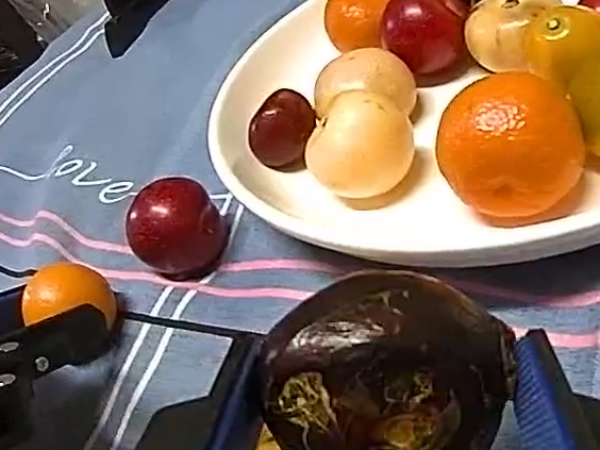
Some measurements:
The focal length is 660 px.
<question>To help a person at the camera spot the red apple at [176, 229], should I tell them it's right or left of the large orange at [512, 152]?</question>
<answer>Left.</answer>
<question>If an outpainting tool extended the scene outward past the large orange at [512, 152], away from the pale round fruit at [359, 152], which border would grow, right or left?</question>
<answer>Right.</answer>
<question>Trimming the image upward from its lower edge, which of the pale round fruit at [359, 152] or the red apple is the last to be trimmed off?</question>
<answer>The pale round fruit.</answer>
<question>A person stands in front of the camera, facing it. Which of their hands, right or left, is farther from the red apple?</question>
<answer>Left.</answer>
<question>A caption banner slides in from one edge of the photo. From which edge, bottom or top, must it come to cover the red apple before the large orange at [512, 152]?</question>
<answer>Bottom.</answer>
